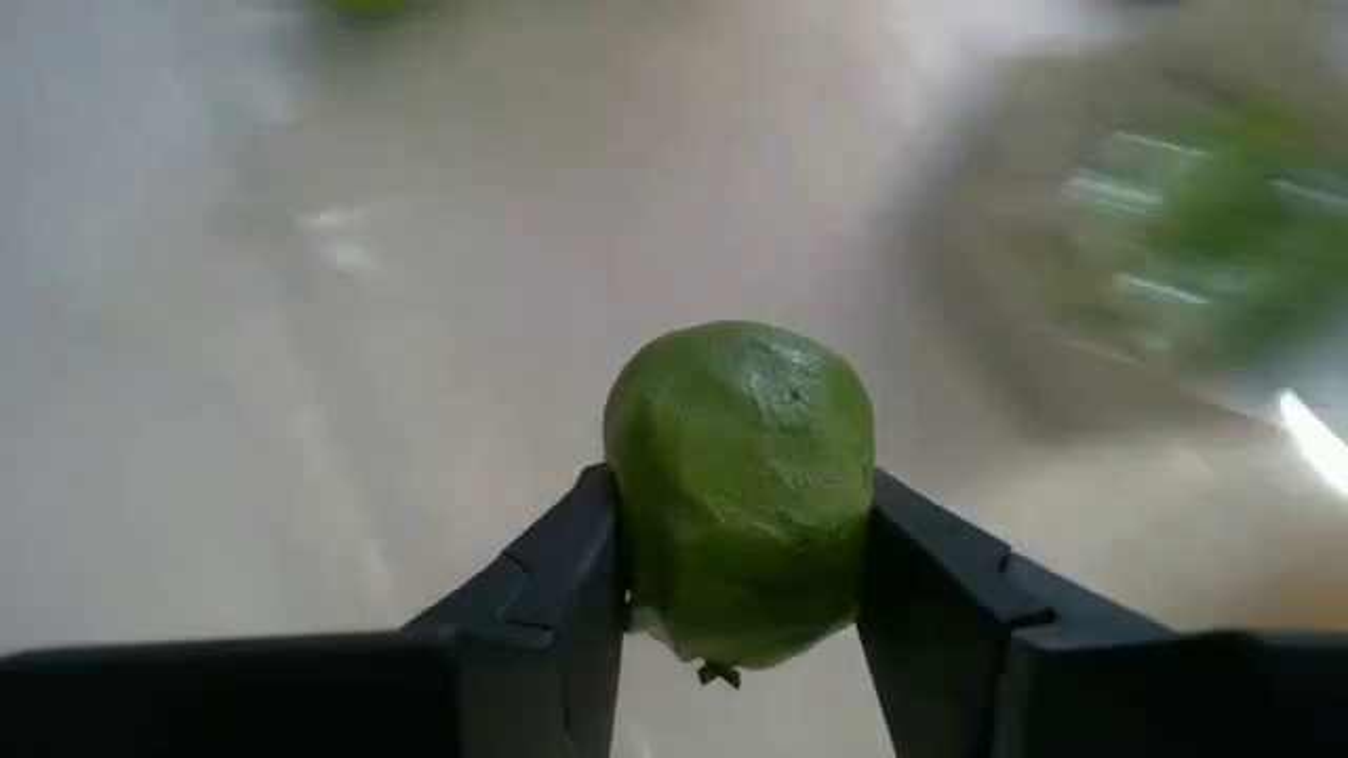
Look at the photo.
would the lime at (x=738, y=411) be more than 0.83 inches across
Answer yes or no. yes
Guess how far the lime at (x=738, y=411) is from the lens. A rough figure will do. 4 inches
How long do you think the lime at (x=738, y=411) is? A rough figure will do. 2 inches
